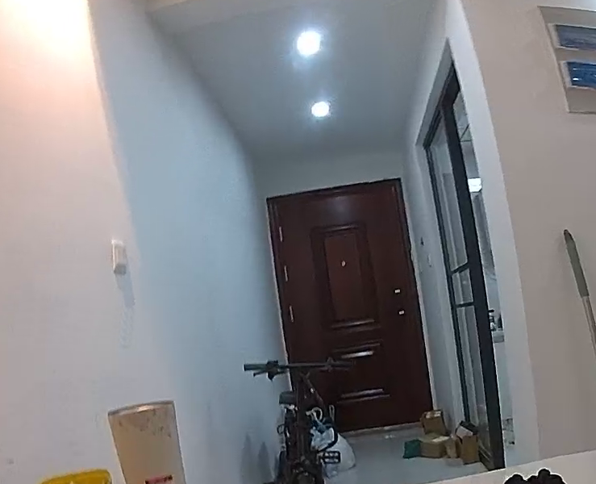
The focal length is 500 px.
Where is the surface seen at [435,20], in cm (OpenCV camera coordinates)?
(61.1, -111.5, 219.4)

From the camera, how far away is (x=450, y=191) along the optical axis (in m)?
2.881

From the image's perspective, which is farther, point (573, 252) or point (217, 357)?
point (217, 357)

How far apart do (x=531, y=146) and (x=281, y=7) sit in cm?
124.1

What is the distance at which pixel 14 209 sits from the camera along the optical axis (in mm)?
987

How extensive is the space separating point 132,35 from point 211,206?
111.9cm

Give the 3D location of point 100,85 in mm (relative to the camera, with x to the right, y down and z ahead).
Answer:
(-640, -533, 1473)

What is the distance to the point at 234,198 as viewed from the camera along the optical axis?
3241 millimetres

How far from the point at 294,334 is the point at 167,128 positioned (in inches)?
102.59

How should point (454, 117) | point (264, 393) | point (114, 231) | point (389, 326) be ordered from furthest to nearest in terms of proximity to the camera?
point (389, 326) > point (264, 393) > point (454, 117) > point (114, 231)

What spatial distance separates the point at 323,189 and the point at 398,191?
0.666 meters

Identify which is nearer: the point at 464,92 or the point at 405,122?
the point at 464,92

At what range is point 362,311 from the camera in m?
4.253

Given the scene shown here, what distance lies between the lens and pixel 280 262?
4.399 metres

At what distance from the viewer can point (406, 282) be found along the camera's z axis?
424.6cm

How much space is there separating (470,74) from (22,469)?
192.5 centimetres

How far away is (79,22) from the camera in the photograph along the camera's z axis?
4.357 feet

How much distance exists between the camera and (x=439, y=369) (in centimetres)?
368.7

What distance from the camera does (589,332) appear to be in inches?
57.25

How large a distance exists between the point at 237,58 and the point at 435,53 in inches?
40.52

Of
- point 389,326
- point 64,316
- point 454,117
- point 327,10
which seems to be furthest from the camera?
point 389,326

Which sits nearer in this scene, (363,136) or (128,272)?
(128,272)

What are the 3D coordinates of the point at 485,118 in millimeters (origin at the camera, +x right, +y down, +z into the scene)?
(667, -484, 1716)
